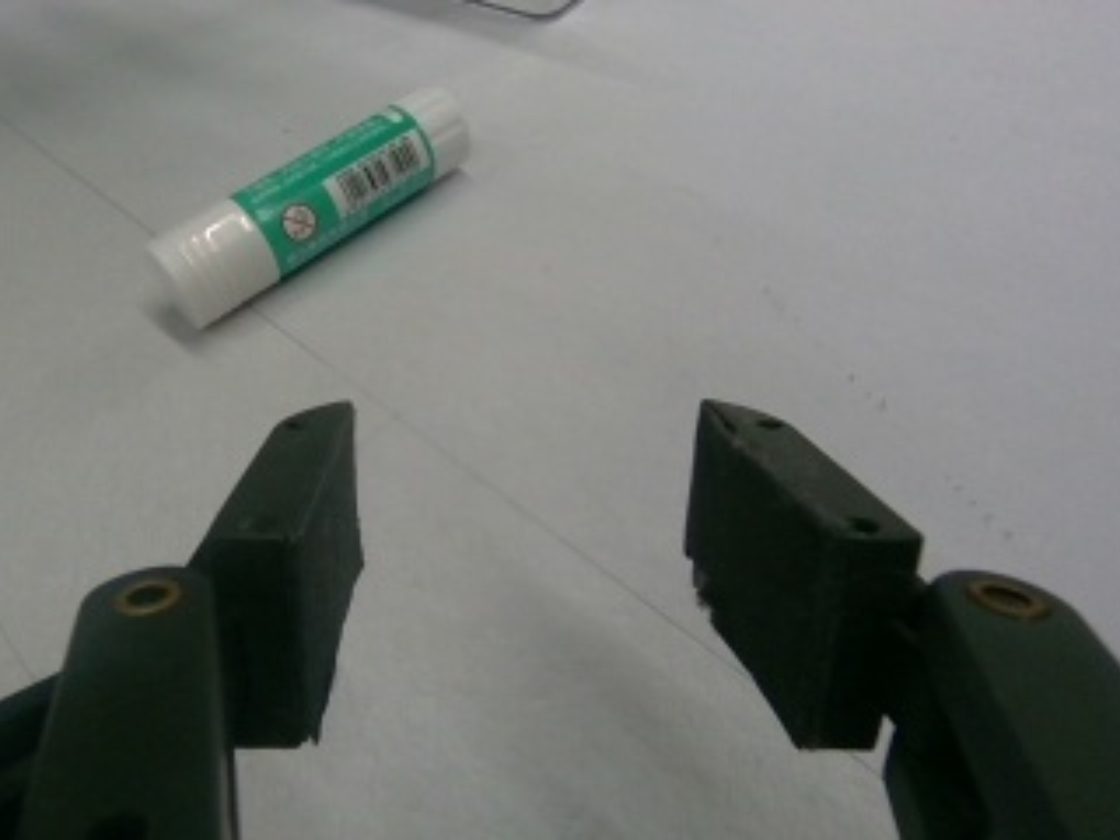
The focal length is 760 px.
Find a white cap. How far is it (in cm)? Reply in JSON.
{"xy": [215, 253], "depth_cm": 19.2}
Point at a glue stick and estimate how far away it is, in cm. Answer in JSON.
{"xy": [316, 201], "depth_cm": 20.1}
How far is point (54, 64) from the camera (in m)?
0.320
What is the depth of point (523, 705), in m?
0.136
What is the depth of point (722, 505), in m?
0.091
